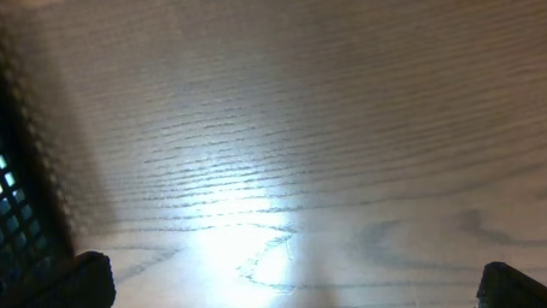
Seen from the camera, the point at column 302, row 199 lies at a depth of 27.6 centimetres.
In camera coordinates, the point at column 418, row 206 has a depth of 27.2 centimetres.
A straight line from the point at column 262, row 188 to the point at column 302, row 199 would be 2.9 centimetres long.
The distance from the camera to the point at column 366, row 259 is 29.0 centimetres.
